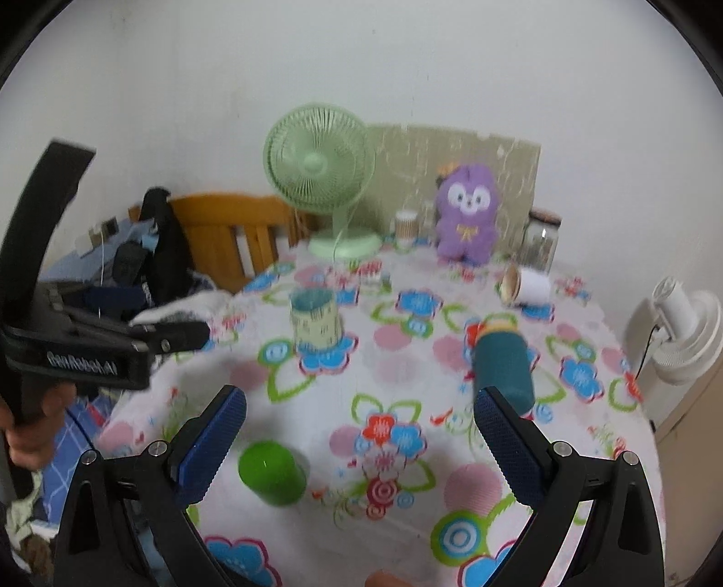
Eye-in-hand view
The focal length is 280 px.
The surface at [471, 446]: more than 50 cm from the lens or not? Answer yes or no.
No
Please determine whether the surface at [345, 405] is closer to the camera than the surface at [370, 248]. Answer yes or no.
Yes
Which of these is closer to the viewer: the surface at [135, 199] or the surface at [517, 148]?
The surface at [517, 148] sits closer.
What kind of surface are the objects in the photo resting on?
They are on a table with a white covering printed with colourful flowers and circles.
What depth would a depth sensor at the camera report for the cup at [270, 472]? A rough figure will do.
Estimated at 18 cm.
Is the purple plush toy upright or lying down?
Upright
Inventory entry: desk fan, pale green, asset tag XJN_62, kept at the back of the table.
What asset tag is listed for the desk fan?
The asset tag listed for the desk fan is XJN_62.
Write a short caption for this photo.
A black gripper reaches over a tabletop scattered with household items, with a plush toy and a fan at the back.
